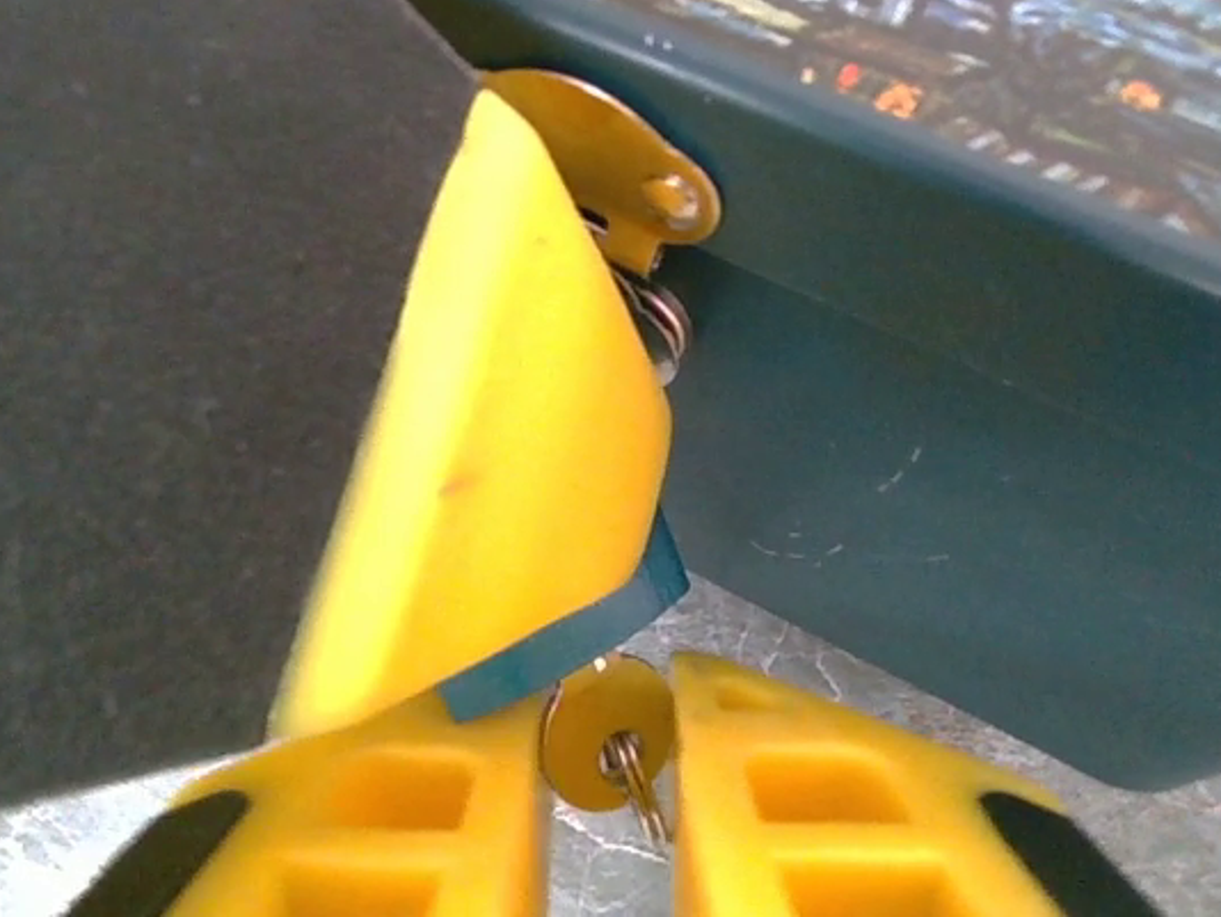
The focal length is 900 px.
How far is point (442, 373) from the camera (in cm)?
4.9
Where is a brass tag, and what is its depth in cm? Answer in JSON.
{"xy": [607, 730], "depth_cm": 8.0}
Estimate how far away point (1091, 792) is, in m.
0.14
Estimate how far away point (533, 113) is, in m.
0.07
